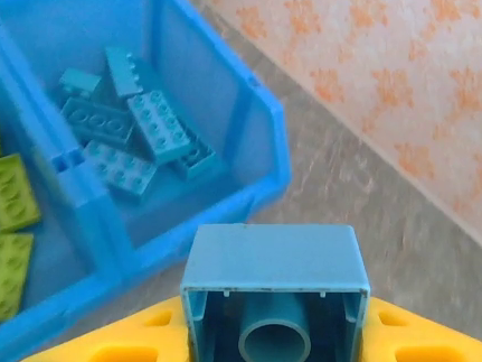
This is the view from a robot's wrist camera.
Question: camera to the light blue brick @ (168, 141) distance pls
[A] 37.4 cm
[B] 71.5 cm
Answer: [A] 37.4 cm

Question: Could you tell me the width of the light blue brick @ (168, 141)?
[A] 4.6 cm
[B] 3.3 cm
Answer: [B] 3.3 cm

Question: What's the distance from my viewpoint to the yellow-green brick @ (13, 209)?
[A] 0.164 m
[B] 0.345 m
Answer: [B] 0.345 m

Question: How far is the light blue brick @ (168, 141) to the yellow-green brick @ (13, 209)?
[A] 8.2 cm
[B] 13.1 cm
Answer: [B] 13.1 cm

